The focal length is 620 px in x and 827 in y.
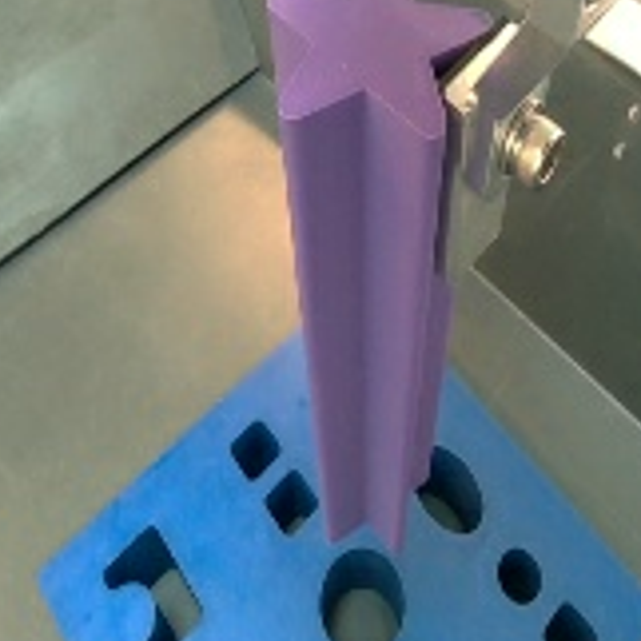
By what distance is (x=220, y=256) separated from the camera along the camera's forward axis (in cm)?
48.6

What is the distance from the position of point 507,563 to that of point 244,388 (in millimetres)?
168

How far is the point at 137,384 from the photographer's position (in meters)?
0.437

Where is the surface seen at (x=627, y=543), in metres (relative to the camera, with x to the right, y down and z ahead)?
(0.190, 0.104, 0.370)

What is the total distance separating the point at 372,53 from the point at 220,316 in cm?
35.6

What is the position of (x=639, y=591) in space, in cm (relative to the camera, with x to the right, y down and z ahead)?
(16.5, 10.6, 30.8)

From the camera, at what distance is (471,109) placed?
0.106 metres

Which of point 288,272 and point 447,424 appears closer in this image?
point 447,424

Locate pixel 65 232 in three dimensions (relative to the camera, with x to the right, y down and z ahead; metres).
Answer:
(-0.199, -0.052, 0.502)

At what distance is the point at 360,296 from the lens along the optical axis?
0.142 meters

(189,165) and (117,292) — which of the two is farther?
(189,165)

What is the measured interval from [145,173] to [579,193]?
344 mm

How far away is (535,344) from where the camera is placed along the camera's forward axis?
1.448 feet

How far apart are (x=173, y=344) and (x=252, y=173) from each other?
0.452 ft

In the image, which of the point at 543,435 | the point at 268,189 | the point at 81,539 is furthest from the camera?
the point at 268,189

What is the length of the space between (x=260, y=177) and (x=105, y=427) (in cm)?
19.8

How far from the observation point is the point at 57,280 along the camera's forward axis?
481mm

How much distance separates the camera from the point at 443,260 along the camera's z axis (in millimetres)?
127

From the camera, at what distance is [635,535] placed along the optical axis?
372mm

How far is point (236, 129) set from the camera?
1.802ft

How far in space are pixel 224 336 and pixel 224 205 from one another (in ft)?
0.321

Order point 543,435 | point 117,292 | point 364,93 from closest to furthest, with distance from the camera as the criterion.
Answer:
1. point 364,93
2. point 543,435
3. point 117,292

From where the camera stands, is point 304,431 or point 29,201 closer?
point 304,431
